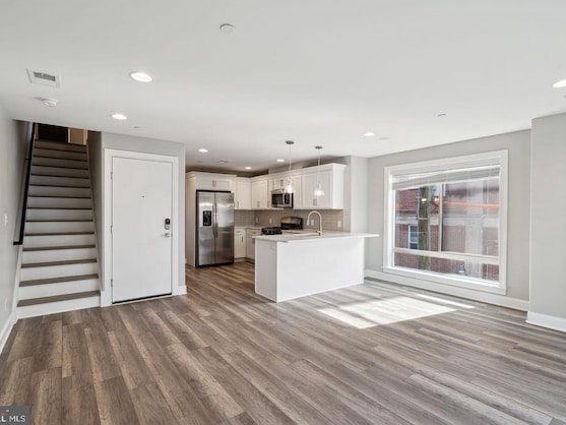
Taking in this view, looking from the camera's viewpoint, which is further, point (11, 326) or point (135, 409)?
point (11, 326)

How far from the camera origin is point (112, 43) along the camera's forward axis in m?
2.11

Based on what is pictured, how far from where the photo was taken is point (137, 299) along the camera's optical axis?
473 cm

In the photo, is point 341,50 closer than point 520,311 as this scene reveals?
Yes

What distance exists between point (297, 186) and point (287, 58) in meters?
4.70

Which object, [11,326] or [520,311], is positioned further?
[520,311]

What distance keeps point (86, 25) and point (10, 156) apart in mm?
2848

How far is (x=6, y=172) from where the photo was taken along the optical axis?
11.5 ft

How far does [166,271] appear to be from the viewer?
196 inches

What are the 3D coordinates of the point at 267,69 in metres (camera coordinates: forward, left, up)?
(2.50, 0.12, 1.17)

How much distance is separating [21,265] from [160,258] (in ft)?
5.98

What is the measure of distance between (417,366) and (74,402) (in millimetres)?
2798

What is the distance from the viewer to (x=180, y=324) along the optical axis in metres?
3.75

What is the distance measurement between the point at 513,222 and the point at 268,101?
13.0 feet

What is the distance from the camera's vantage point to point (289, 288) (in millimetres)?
4845

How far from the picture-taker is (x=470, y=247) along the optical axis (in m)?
4.98

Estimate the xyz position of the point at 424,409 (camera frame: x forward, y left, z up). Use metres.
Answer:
(2.18, -1.01, -1.41)

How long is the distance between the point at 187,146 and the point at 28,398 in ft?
13.3

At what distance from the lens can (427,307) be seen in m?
4.45

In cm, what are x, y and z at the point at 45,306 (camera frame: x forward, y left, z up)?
(406, 314, -124)

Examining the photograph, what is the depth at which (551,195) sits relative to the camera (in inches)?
144

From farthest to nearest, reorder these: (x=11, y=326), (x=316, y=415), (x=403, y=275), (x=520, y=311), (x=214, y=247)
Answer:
(x=214, y=247) > (x=403, y=275) > (x=520, y=311) > (x=11, y=326) > (x=316, y=415)

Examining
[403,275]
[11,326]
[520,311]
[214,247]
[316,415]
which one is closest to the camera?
[316,415]
